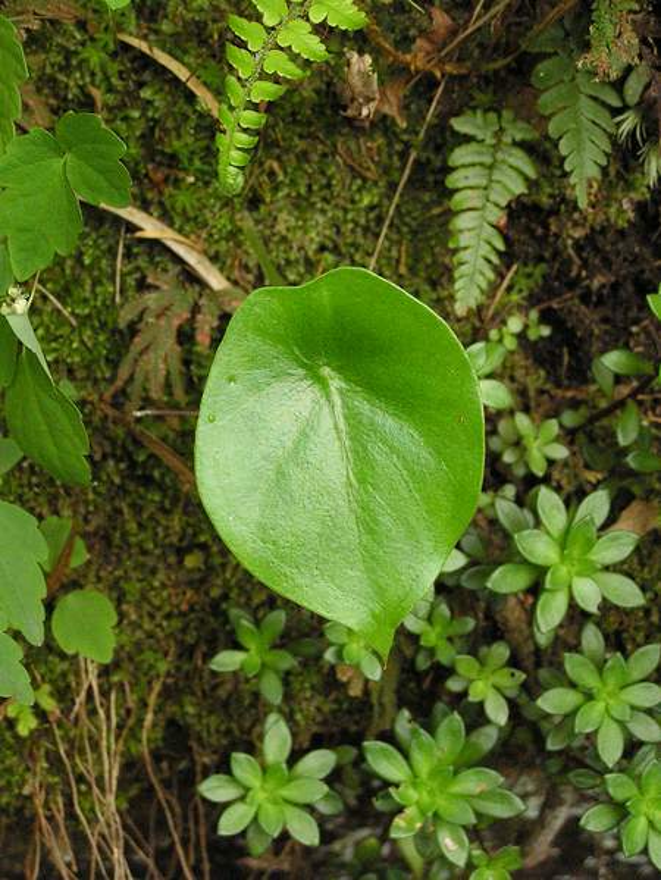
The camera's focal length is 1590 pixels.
Q: From this vantage point, how far off is the tiny leaf sprout located at column 273, row 791? I need it in inches. Digits only.
A: 14.7
Q: From this vantage point, how far off is the fern leaflet located at column 483, row 196? I need it in inches. Digits only.
A: 14.7
Q: From this vantage point, how far off is the small green seedling located at column 441, row 783? I need it in inches. Digits only.
A: 14.5
Q: From this vantage point, how far off is the dry brown twig located at column 175, row 71? I need it in inches. Digits only.
A: 14.4
Q: From this vantage point, how far off is point column 185, row 181? I need it in inches. Digits only.
A: 14.7
Q: From this vantage point, how far off is point column 107, row 511? I need it in inches. Digits only.
A: 15.3
Q: please estimate depth for point column 489, row 629
I need it in inches. Digits only.
A: 15.7
